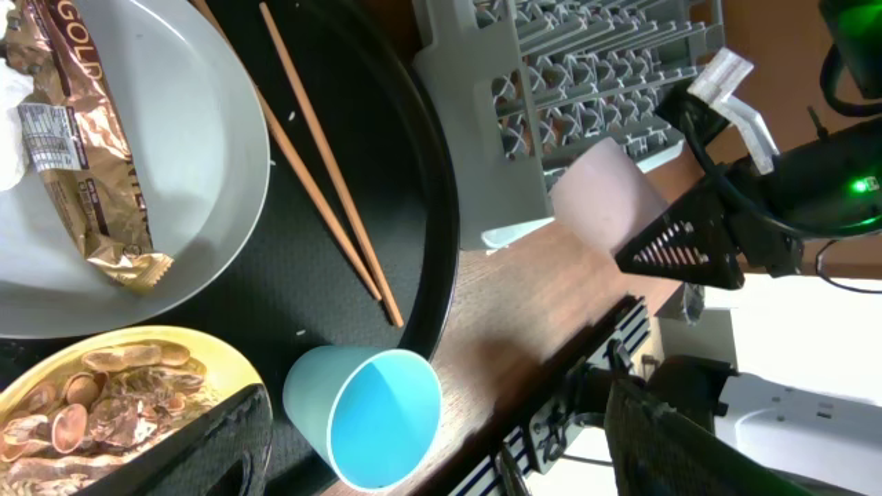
Prompt: How far does the TCP still need to travel forward to reach the level of the gold-brown wrapper? No need to be exact.
Response: About 141 millimeters

Prompt: How far must the fingertips go to be at the cup at pixel (x=363, y=391)? No need to be exact.
Response: About 228 millimeters

Prompt: What horizontal-and-vertical displacement aligns the gripper with the gold-brown wrapper? No need to be exact.
Response: Left by 174 millimeters, then up by 27 millimeters

